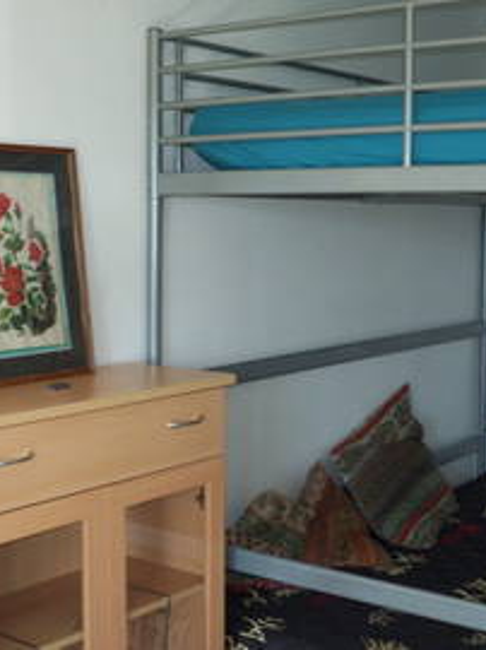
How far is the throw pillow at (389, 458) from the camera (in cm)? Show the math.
Edge pixels: (351, 432), (433, 545)
Actual size ≈ 44.4 cm
Size in pixels = √((433 - 351)² + (545 - 432)²) = 140 px
Focal length ≈ 1050 px
Distance = focal length · actual size / size in pixels = 1050 · 44.4 / 140 = 333.0 cm
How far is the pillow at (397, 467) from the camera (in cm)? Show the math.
Edge pixels: (353, 431), (435, 542)
Actual size ≈ 44.0 cm
Size in pixels = √((435 - 353)² + (542 - 431)²) = 138 px
Distance = focal length · actual size / size in pixels = 1050 · 44.0 / 138 = 334.8 cm
